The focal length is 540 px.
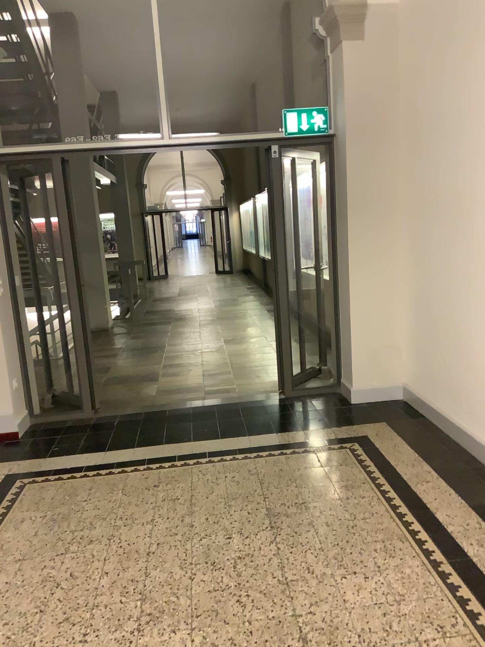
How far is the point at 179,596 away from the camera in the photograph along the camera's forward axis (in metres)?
2.20

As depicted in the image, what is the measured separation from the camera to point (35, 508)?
299cm

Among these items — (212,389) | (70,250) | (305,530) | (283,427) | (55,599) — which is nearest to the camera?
(55,599)

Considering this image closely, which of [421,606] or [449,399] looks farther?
[449,399]

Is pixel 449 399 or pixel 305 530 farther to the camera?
pixel 449 399

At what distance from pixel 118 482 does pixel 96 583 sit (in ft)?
3.08

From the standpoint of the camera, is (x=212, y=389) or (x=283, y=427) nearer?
(x=283, y=427)

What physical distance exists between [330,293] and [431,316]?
1.20 meters

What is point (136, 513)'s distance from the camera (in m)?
2.88

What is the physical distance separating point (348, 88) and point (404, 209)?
3.35ft

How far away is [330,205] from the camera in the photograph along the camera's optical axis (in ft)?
14.8

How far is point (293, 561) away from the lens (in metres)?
2.38

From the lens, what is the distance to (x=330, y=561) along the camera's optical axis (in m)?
2.36

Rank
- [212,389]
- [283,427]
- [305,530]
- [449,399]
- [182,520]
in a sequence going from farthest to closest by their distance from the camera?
[212,389] → [283,427] → [449,399] → [182,520] → [305,530]

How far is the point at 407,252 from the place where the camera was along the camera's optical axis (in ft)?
13.8

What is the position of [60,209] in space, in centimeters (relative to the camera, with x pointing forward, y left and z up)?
(422, 142, 84)

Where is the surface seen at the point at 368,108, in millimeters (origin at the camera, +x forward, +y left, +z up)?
(4062, -966, 1574)

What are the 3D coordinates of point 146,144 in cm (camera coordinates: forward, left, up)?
(425, 75, 136)

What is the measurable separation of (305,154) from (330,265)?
100 centimetres

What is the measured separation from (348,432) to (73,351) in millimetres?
2539

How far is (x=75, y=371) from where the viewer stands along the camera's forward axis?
4.85 m

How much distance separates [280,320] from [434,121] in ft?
6.26

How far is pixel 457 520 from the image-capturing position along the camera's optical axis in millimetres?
2607
